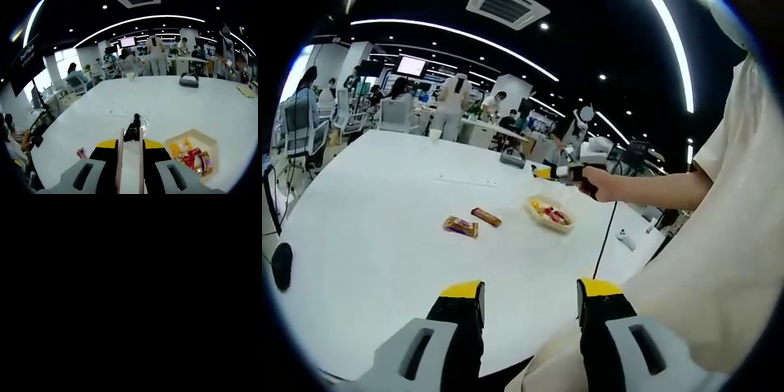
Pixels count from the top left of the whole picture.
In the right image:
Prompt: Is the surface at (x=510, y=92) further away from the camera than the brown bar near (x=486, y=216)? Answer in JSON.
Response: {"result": true}

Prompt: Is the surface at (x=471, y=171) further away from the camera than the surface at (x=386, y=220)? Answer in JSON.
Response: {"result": true}

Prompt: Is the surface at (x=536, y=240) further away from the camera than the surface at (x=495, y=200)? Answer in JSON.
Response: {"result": false}

